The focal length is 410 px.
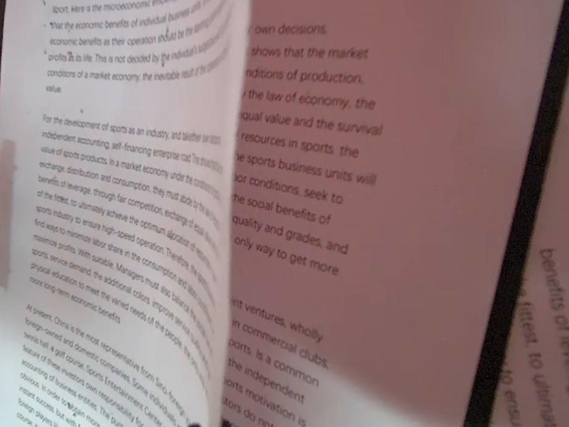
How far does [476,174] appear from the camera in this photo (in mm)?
113

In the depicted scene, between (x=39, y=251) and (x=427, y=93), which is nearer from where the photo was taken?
(x=427, y=93)

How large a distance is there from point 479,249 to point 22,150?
195mm

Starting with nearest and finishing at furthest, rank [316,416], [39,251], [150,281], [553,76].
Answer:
1. [553,76]
2. [316,416]
3. [150,281]
4. [39,251]

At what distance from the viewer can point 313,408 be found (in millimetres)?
130

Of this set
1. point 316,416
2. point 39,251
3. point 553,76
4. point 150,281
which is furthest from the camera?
point 39,251

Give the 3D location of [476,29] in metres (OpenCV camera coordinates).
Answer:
(0.046, -0.043, 0.112)

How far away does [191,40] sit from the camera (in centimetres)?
14.4

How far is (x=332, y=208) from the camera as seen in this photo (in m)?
0.13

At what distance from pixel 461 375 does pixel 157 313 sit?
0.10m

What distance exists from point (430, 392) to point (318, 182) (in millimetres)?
60

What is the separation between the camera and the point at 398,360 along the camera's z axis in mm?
121

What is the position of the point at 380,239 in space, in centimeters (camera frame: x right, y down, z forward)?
(2.5, 0.7, 12.1)

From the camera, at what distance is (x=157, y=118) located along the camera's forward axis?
0.496 feet

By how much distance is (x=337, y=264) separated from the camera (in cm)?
12.6

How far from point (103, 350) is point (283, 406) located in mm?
82

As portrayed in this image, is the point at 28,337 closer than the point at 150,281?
No

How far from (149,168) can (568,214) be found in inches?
4.93

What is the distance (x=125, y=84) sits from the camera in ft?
0.52

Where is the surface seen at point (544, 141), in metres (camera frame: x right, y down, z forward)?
(0.058, -0.016, 0.108)

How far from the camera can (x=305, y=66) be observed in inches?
5.05

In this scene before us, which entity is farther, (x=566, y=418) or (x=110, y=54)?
(x=110, y=54)

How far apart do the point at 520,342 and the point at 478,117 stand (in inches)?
2.02
